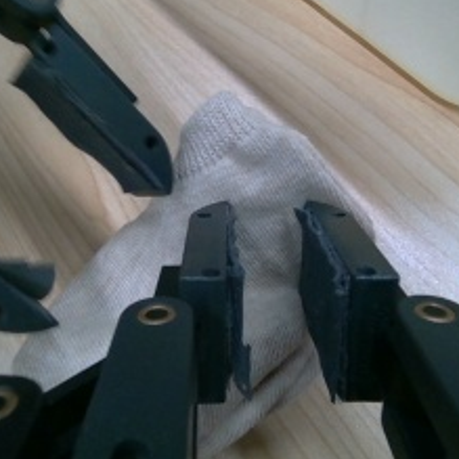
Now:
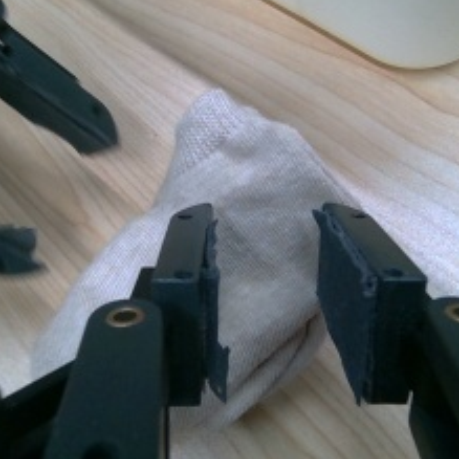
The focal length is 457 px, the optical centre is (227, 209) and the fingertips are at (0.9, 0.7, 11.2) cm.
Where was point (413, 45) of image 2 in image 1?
out of view
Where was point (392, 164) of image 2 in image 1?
[437, 207]
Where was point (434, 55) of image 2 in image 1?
out of view
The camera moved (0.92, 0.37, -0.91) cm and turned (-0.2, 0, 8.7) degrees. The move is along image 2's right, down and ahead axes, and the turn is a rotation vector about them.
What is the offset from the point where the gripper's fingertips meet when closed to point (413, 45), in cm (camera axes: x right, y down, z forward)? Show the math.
In image 1: out of view, so can't triangulate
Depth by eye ≈ 14.0 cm
Right of the camera = (x - centre x) × depth / focal length = (413 - 227) × 14.0 / 457 = 5.7 cm
Down from the camera = (y - centre y) × depth / focal length = (45 - 209) × 14.0 / 457 = -5.0 cm
From the fingertips = (right, down, depth) - fingertips = (5.7, -5.0, 14.0) - (0.9, 0.7, 11.2) = (4.8, -5.7, 2.8) cm
Between the fingers? no
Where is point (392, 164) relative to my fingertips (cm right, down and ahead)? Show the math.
In image 1: (437, 207)
Lens distortion: small
Corrected for the turn = (437, 207) rotated by (0.2, 0, -8.7) degrees = (434, 174)
Parallax in x = 434 - 392 = 42 px
Pixels from centre = 434 - 227 = 207 px
Depth = (focal length × move right - pixels from centre × move ahead) / parallax = (457 × 0.92 - 207 × (-0.91)) / 42 = (420.44 - (-188.37)) / 42 = 608.81 / 42 = 14.5 cm
Right of the camera = (x - centre x) × depth / focal length = (392 - 227) × 14.5 / 457 = 5.2 cm
Down from the camera = (y - centre y) × depth / focal length = (164 - 209) × 14.5 / 457 = -1.4 cm
From the fingertips = (right, down, depth) - fingertips = (5.2, -1.4, 14.5) - (0.9, 0.7, 11.2) = (4.3, -2.1, 3.3) cm
Between the fingers? no
